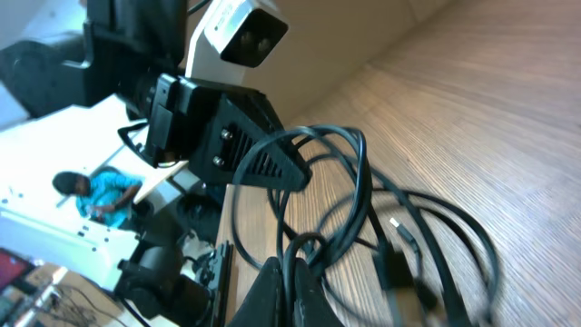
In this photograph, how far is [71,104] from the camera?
0.23 m

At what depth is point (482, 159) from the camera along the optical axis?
0.35m

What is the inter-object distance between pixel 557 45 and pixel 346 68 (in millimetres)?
487

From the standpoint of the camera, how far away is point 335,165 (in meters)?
0.55

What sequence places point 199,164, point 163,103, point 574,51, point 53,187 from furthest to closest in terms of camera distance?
point 53,187, point 574,51, point 199,164, point 163,103

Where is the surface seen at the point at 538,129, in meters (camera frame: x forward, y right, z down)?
(0.332, 0.286, -0.038)

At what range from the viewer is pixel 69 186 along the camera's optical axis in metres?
2.41

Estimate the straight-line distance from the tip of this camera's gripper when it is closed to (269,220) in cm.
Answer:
48.0

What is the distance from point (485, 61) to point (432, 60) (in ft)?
0.41

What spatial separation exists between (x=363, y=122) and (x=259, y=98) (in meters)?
0.42

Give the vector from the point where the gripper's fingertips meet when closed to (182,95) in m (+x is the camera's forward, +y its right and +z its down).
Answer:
(0.089, -0.065, -0.077)

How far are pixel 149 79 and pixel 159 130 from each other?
0.200 feet

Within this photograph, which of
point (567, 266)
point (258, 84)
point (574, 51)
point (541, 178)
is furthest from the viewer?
point (258, 84)

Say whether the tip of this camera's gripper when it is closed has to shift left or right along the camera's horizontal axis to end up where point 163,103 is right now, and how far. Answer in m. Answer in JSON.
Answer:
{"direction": "left", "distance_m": 0.078}

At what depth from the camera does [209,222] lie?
2.37m

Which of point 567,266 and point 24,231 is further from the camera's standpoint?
point 24,231

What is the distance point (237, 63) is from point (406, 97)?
17.44 inches

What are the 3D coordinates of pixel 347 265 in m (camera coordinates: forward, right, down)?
(0.372, 0.076, 0.130)

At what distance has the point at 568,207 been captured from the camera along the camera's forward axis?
0.850 feet

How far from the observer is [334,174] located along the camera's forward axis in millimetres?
534

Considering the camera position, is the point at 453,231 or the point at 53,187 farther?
the point at 53,187

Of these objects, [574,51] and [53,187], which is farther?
[53,187]

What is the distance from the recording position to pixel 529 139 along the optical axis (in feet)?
1.08

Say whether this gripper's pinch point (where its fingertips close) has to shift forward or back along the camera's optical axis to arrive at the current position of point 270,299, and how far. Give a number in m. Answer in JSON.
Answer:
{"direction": "back", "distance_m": 0.030}

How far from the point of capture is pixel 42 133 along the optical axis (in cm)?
241.6

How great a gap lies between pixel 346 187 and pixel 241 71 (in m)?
0.31

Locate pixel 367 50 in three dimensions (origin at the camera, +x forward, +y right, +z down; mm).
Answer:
(813, 221, -311)
